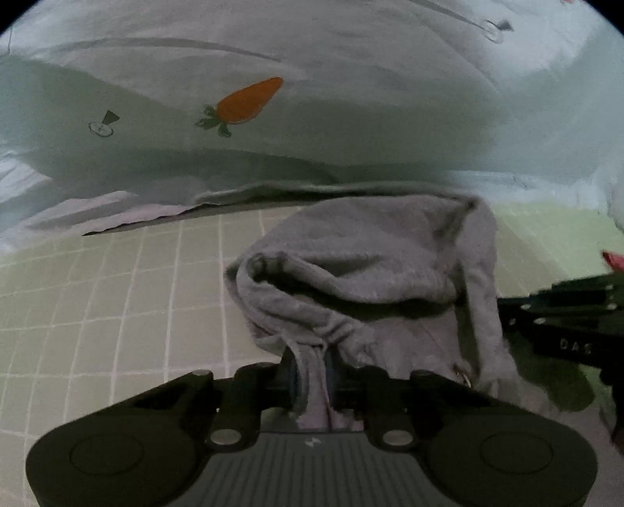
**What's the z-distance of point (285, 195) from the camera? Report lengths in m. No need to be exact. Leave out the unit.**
0.27

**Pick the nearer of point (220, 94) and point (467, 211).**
point (220, 94)

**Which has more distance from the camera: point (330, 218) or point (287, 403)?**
point (330, 218)

